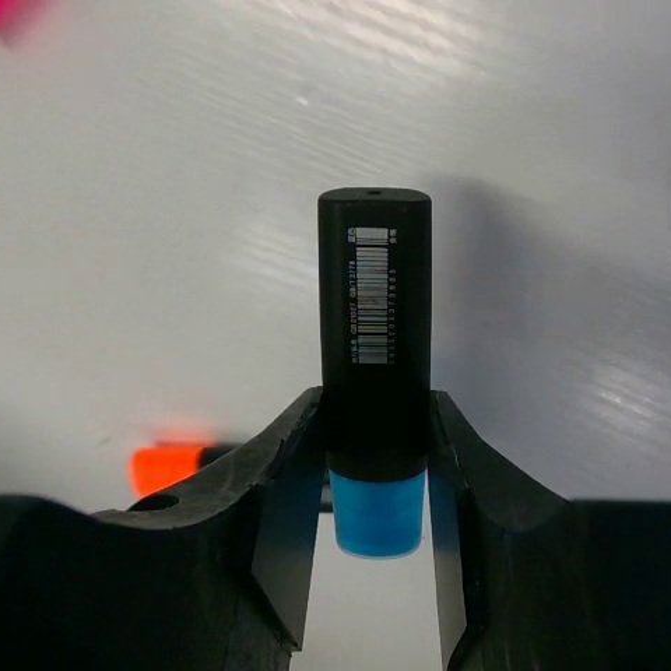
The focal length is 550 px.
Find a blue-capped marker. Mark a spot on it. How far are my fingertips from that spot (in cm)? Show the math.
Where the fingertips would meet: at (376, 402), depth ≈ 14.9 cm
Blue-capped marker: at (375, 231), depth ≈ 11.3 cm
Ahead = object depth − fingertip depth = 11.3 − 14.9 = -3.6 cm
Right of the fingertips ≈ 0.1 cm
Down from the fingertips ≈ -4.0 cm
Distance = √(ahead² + right² + down²) = √((-3.6)² + 0.1² + (-4.0)²) = 5.4 cm
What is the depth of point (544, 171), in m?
0.153
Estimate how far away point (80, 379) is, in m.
0.228
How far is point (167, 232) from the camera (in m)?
0.189
